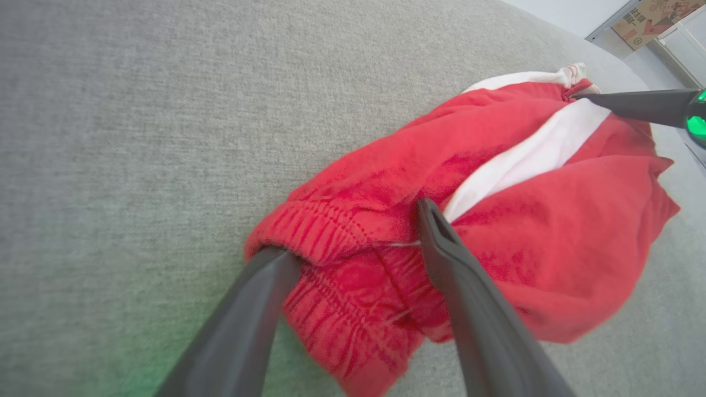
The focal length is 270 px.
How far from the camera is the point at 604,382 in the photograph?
0.429 ft

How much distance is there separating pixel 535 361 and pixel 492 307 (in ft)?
0.05

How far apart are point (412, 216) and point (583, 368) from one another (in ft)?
0.41

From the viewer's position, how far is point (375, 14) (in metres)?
0.17

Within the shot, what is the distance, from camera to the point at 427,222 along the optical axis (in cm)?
9.2

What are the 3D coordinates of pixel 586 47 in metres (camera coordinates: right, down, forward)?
(0.267, -0.158, 0.291)

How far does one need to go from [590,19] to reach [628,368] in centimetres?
141.7

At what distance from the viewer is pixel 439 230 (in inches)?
3.61

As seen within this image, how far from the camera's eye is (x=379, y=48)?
0.16 meters

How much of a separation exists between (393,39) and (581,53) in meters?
0.25

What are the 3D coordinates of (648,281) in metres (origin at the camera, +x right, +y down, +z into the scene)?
(0.202, 0.065, 0.170)

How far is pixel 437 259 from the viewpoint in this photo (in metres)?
0.08

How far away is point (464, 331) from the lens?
66 mm

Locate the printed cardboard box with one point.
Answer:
[651, 19]

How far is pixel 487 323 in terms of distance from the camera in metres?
0.06
